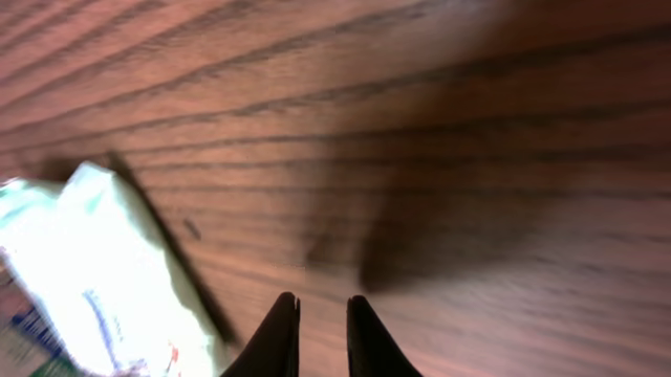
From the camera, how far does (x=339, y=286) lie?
0.333ft

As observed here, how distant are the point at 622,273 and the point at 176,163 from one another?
10.7 centimetres

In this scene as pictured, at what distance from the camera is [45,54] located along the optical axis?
0.307ft

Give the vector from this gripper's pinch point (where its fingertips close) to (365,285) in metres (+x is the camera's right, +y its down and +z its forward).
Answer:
(0.009, -0.007, 0.001)

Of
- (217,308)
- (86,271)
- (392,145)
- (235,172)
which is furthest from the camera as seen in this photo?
(217,308)

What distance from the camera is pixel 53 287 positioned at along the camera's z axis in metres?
0.132

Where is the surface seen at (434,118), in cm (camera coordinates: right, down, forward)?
(1.8, -1.2, 5.9)

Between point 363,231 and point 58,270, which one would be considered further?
point 58,270

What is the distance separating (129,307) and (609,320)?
0.150 meters

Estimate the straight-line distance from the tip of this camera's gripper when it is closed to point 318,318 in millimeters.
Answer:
27

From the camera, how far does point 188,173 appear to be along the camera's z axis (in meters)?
0.099

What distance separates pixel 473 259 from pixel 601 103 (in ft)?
0.128

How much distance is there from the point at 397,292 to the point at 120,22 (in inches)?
3.70

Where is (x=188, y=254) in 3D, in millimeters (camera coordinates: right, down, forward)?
(-56, 26, 131)

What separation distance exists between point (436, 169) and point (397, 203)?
0.50 inches

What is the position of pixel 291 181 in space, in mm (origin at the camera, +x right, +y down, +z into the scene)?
(-10, -1, 83)

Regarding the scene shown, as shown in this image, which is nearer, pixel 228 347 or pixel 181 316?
pixel 181 316

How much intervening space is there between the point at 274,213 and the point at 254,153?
0.019 metres

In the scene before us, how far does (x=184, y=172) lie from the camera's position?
9.9cm

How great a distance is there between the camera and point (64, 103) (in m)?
0.104

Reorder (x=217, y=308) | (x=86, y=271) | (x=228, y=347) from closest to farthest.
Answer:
(x=86, y=271), (x=217, y=308), (x=228, y=347)

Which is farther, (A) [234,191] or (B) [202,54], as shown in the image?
(A) [234,191]

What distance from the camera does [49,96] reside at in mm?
105

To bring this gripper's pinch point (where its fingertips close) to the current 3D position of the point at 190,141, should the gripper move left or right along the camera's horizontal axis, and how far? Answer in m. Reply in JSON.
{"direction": "left", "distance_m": 0.037}

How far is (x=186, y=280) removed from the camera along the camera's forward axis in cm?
13.4

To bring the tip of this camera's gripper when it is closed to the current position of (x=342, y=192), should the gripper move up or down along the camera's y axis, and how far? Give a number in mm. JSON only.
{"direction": "up", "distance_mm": 34}

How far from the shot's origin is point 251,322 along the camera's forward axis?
14.5 cm
